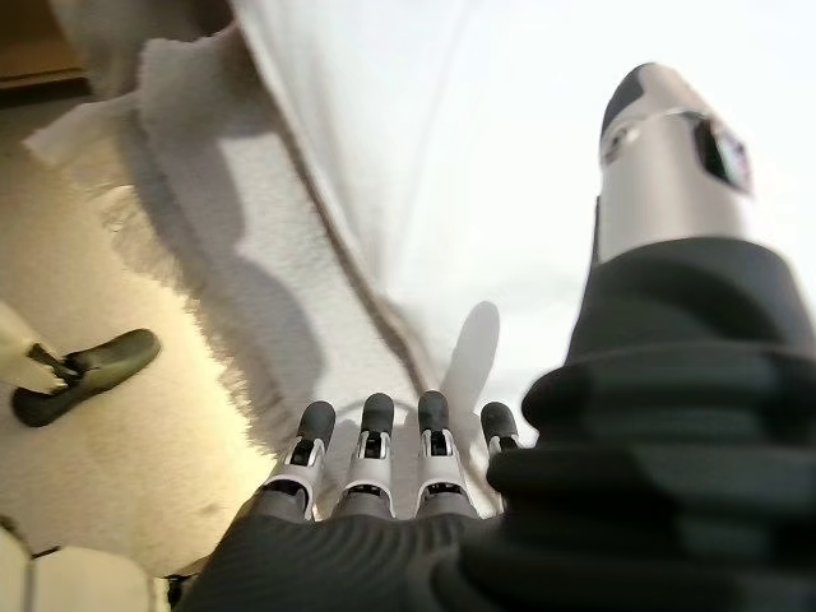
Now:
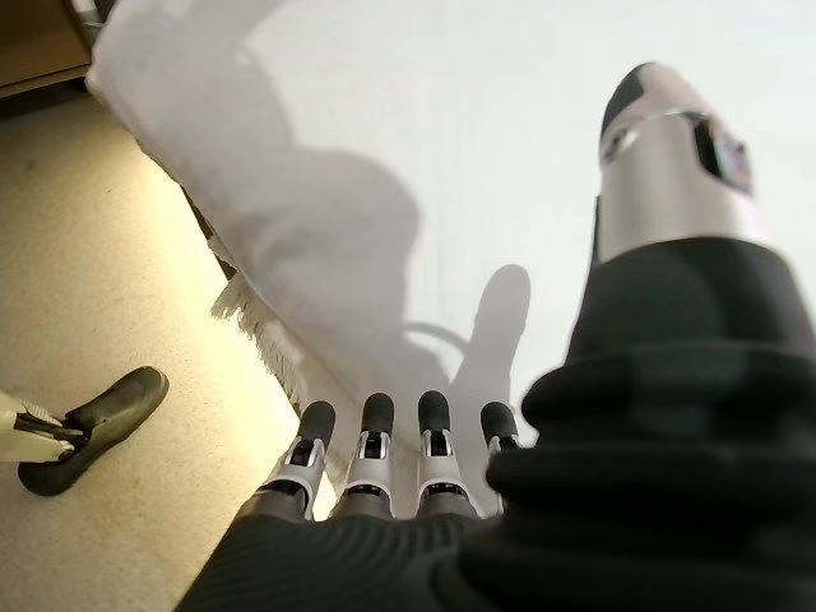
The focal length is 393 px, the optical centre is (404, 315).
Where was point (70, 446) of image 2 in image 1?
[64, 384]
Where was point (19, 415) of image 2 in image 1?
[33, 344]
